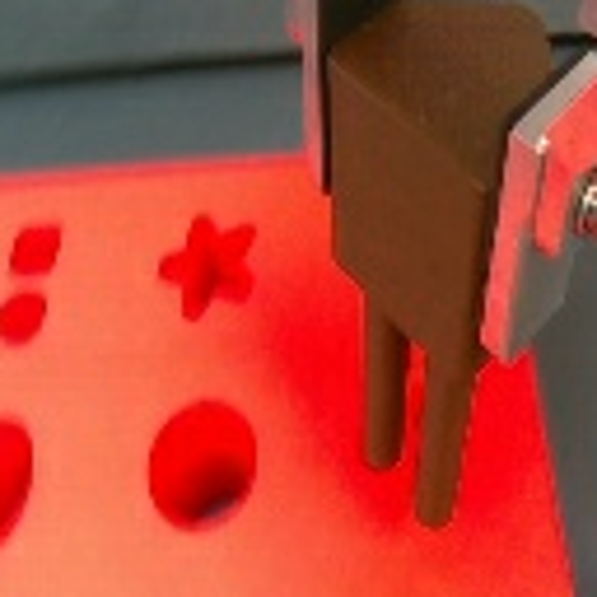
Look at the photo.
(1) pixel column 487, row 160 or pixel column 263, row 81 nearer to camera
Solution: Pixel column 487, row 160, it seems.
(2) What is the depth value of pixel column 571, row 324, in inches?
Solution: The camera is 12.4 inches from pixel column 571, row 324.
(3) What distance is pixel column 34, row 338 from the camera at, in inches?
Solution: I'd say 10.9 inches.
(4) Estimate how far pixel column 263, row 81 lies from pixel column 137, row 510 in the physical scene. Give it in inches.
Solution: Looks like 9.1 inches.
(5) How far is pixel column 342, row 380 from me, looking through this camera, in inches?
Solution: It's 9.9 inches away.
